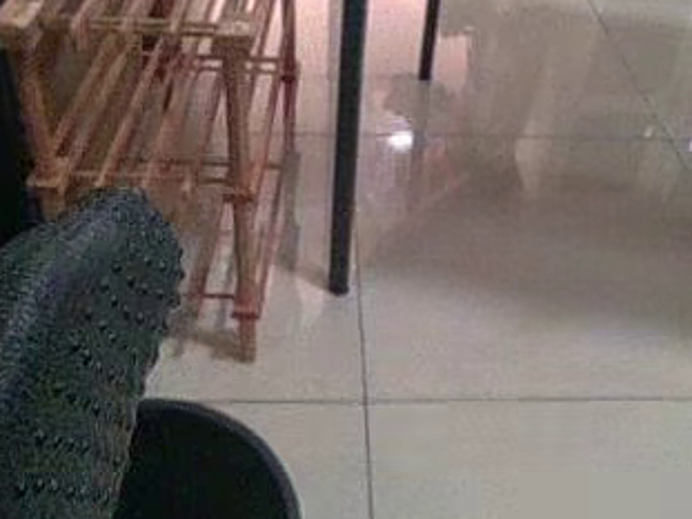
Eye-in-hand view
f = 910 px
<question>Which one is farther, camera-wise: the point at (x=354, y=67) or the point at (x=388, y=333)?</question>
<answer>the point at (x=388, y=333)</answer>
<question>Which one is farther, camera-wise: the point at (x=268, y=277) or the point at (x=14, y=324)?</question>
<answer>the point at (x=268, y=277)</answer>
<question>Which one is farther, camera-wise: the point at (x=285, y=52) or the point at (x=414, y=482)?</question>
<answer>the point at (x=285, y=52)</answer>
